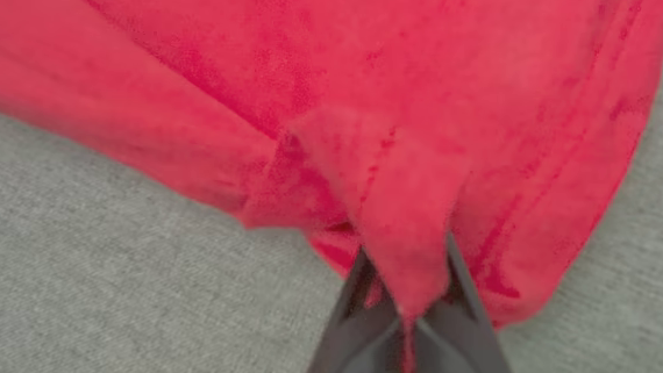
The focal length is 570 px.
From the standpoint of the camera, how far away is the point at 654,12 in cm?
14.3

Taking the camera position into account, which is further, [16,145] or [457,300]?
[16,145]

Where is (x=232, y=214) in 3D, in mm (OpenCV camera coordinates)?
(-25, 7, 152)

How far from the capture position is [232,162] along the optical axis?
0.478 feet

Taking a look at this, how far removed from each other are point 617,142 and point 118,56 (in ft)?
0.43

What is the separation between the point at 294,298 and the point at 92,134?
69mm

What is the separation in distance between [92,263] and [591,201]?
0.13 m

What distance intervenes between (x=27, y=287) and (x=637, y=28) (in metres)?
0.17

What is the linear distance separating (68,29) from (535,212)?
0.13m

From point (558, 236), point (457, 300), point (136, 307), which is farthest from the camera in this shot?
point (136, 307)

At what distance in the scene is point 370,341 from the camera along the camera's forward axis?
0.08 metres

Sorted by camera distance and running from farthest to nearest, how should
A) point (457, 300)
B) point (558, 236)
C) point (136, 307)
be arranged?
point (136, 307)
point (558, 236)
point (457, 300)

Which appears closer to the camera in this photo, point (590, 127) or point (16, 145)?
point (590, 127)

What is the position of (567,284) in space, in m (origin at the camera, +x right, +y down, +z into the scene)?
(0.057, 0.023, 0.131)

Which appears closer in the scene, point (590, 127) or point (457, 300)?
point (457, 300)

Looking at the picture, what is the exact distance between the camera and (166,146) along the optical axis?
0.495ft

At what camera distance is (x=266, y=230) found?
14.8cm

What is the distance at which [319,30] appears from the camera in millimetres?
160

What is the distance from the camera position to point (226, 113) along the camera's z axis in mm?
149

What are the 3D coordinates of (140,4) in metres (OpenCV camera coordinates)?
(-0.054, -0.052, 0.171)

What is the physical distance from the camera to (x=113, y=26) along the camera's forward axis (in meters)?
0.17

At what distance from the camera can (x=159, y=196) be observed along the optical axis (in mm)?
158

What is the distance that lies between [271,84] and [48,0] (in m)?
0.07
